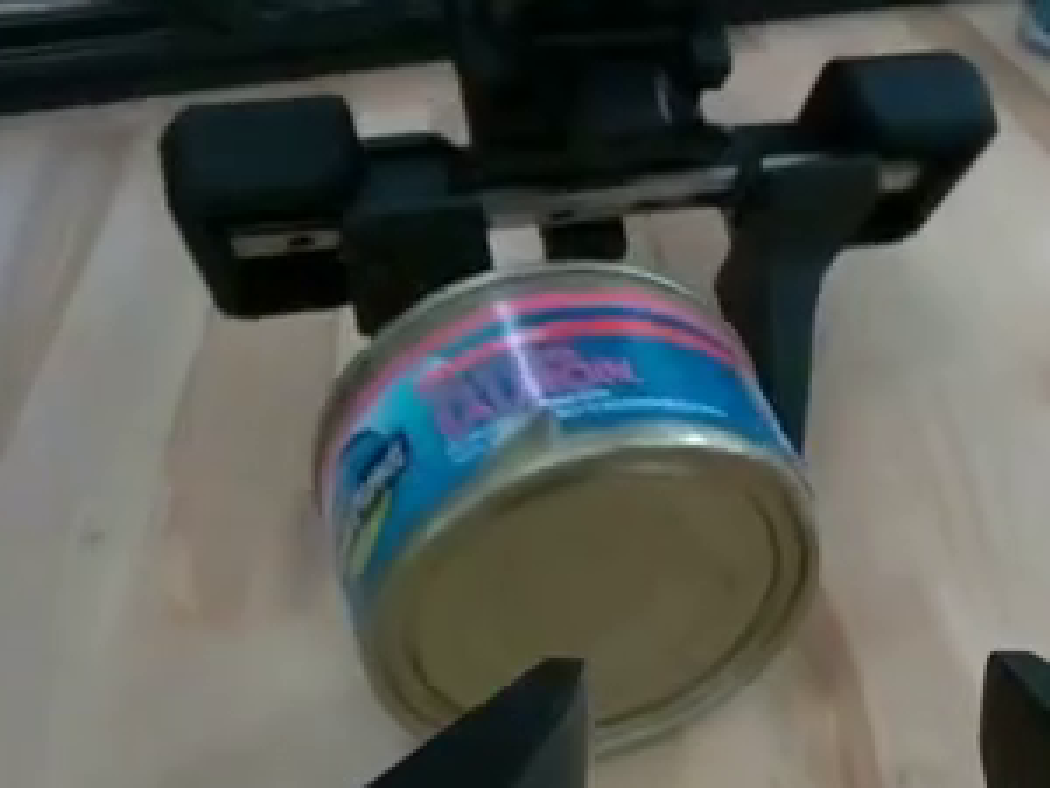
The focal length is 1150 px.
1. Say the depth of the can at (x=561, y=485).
Approx. 0.170 m
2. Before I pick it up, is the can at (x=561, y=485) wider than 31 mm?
Yes
